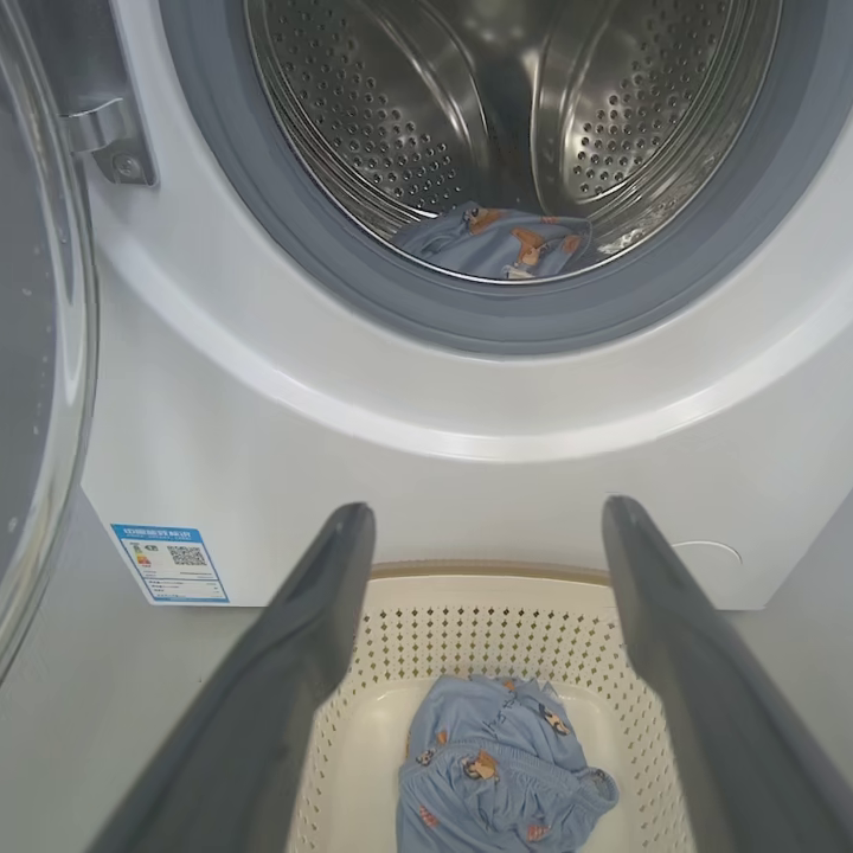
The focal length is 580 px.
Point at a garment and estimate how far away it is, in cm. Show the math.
Location: (501, 789)
Edges: (405, 764), (587, 764)
Span in pixels = 587 − 405 = 182 px
Actual span ≈ 13.5 cm
Depth = focal length × actual span ÷ span in pixels = 580 × 13.5 ÷ 182 = 43.0 cm
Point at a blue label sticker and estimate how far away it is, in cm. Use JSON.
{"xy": [165, 549], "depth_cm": 45.5}
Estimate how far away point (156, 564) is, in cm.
46.7
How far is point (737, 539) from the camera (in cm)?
49.0
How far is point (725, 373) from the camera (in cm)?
38.6
